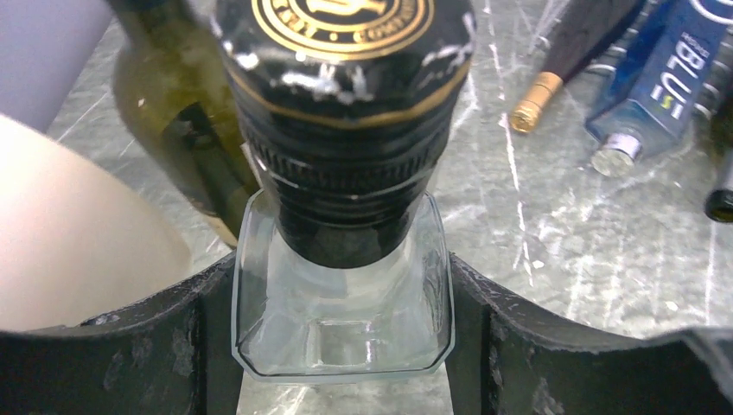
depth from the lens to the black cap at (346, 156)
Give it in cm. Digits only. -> 6.2
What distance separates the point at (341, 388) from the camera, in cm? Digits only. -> 28.4
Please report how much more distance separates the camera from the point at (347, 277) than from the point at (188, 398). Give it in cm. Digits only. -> 2.5
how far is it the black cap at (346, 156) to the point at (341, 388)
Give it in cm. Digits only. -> 26.6
